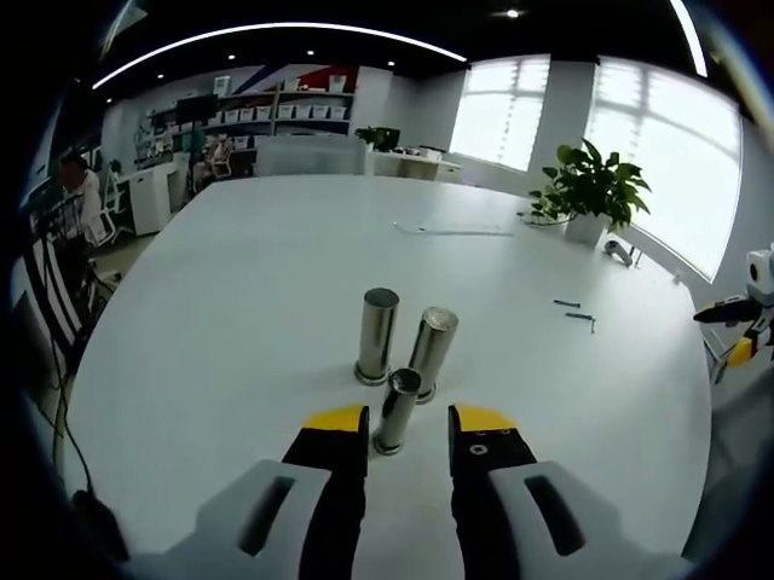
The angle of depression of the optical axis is 33°.
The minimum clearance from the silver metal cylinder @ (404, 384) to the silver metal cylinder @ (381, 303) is 3.9 cm.
